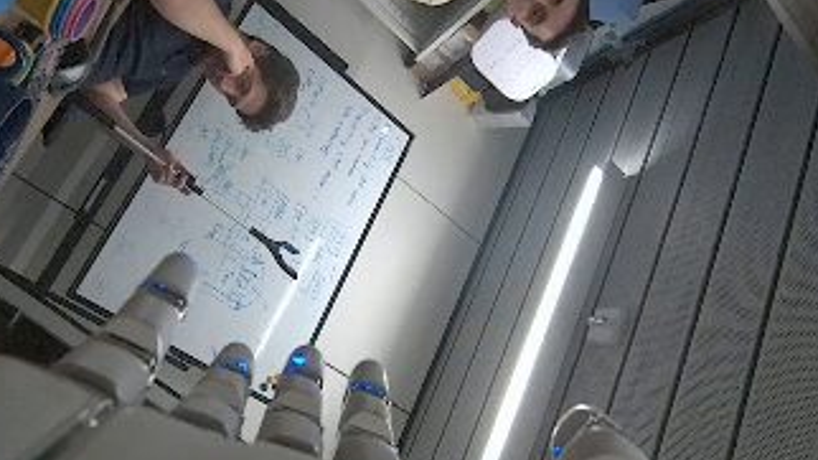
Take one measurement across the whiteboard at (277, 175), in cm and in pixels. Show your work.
Real size ≈ 106.0 cm
Edges: (176, 339), (340, 76)
Apparent size = √((340 - 176)² + (339 - 76)²) = 310 px
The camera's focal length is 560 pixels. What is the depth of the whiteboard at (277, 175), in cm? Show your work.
Depth = focal length × real size / apparent size = 560 × 106.0 / 310 = 191.5 cm
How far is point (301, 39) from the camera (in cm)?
203.6
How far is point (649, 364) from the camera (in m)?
1.67
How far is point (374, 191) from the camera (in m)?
2.19
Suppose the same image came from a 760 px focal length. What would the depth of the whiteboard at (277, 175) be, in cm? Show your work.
Depth = focal length × real size / apparent size = 760 × 106.0 / 310 = 259.9 cm
